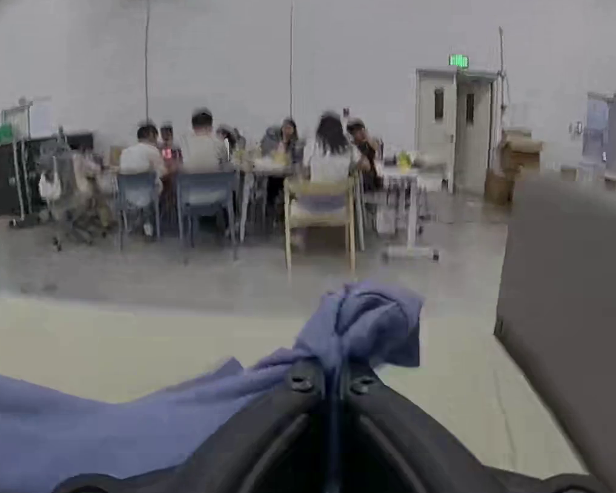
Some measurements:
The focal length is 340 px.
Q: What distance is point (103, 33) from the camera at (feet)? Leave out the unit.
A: 15.9
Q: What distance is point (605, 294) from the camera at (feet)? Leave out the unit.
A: 1.5
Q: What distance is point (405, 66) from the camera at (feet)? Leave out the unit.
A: 16.1
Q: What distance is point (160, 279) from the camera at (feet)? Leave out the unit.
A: 8.3
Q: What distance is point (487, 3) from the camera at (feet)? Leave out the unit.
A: 14.4
